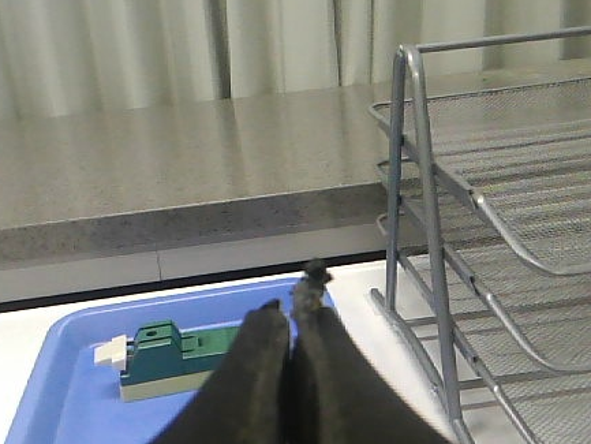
Between the spot at <520, 92> and the spot at <314, 89>, which is further from where the shot was taken? Answer in a sentence. Answer: Checking the spot at <314, 89> against the spot at <520, 92>, the farther from the camera turns out to be the spot at <314, 89>.
distance camera the spot at <396, 385>
Answer in a sentence. Answer: The z-distance from the camera to the spot at <396, 385> is 546 mm.
Say the depth of the spot at <83, 375>. Tell me briefly. Answer: The depth of the spot at <83, 375> is 593 mm.
Ranking the spot at <107, 422> and the spot at <317, 47> by distance from the camera, which comes out farther? Answer in a sentence. Answer: Between the spot at <107, 422> and the spot at <317, 47>, the greater distance from the camera belongs to the spot at <317, 47>.
please estimate depth for the spot at <287, 79>
Answer in a sentence. Answer: From the viewpoint of this photo, the spot at <287, 79> is 1247 mm away.
